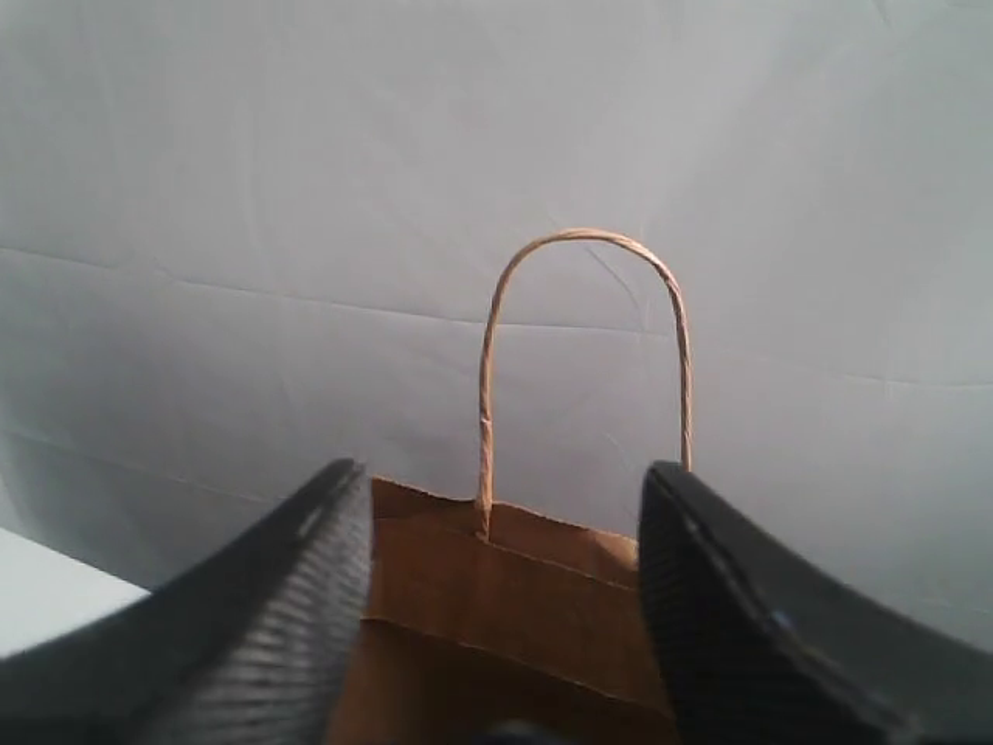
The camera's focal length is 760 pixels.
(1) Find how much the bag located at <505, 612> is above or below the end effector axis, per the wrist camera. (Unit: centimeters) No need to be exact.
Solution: Down by 11 cm
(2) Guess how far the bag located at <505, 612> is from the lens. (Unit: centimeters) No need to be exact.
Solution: 26 cm
